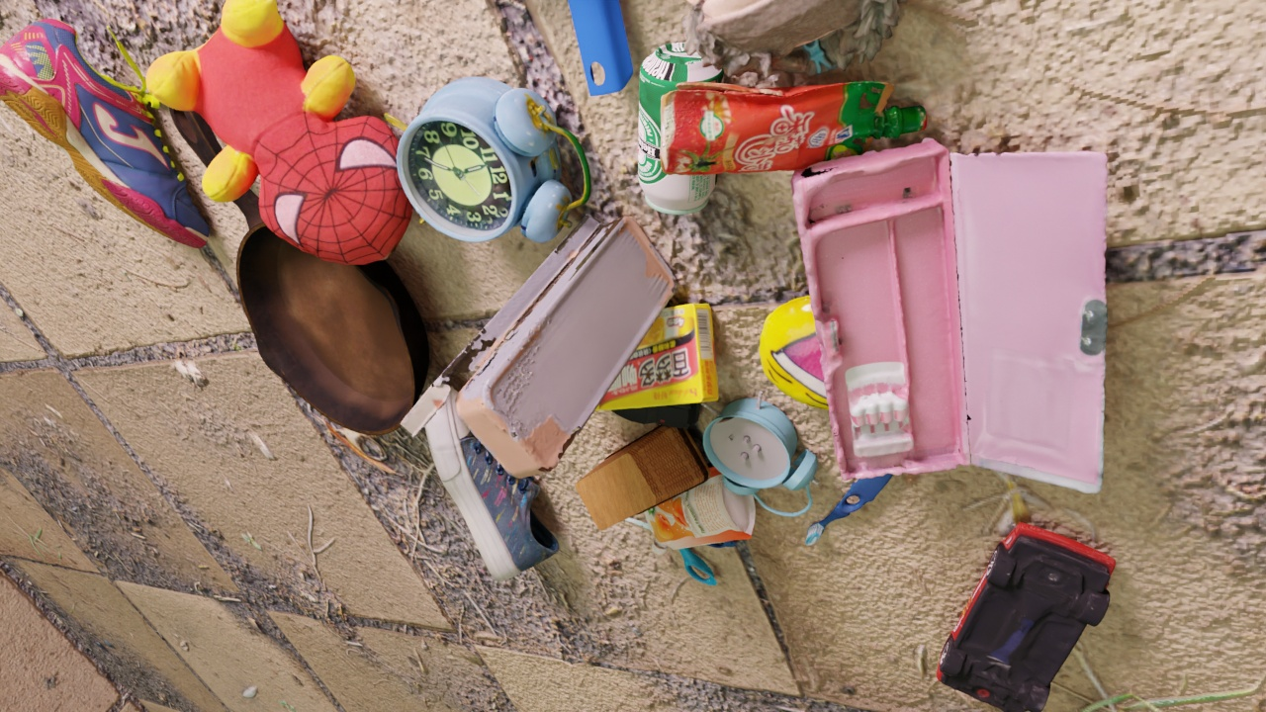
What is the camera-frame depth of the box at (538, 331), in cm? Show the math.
Edge pixels: (402, 424), (669, 268)
Physical size across the line of sight ≈ 21.5 cm
Size in the image = sqrt((669 - 402)^2 + (424 - 268)^2) = 309 px
Focal length ≈ 910 px
Depth = focal length * physical size / size in the image = 910 * 21.5 / 309 = 63.3 cm
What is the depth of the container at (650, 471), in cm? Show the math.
Edge pixels: (584, 505), (698, 445)
Physical size across the line of sight ≈ 11.3 cm
Size in the image = sqrt((698 - 584)^2 + (505 - 445)^2) = 129 px
Depth = focal length * physical size / size in the image = 910 * 11.3 / 129 = 79.7 cm
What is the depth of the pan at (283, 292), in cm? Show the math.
Edge pixels: (170, 111), (394, 429)
Physical size across the line of sight ≈ 36.6 cm
Size in the image = sqrt((394 - 170)^2 + (429 - 111)^2) = 389 px
Depth = focal length * physical size / size in the image = 910 * 36.6 / 389 = 85.6 cm
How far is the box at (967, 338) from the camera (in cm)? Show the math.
Edge pixels: (930, 139), (930, 472)
Physical size across the line of sight ≈ 20.9 cm
Size in the image = 472 - 139 = 333 px
Depth = focal length * physical size / size in the image = 910 * 20.9 / 333 = 57.1 cm
